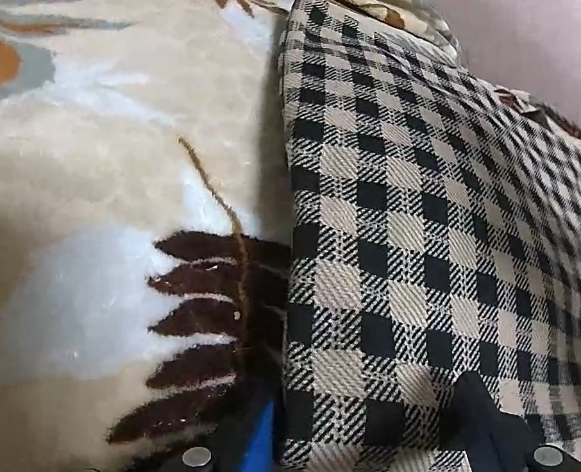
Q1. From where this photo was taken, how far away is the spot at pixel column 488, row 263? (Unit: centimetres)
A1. 15

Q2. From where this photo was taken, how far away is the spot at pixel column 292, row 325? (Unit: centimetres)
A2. 11

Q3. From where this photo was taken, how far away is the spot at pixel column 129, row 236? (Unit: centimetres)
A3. 11

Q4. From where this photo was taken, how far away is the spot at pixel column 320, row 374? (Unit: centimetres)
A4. 10

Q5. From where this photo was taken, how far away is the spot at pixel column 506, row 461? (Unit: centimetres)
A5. 6

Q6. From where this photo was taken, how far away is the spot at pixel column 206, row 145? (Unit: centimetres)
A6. 16

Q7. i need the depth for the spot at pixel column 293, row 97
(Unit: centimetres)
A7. 18

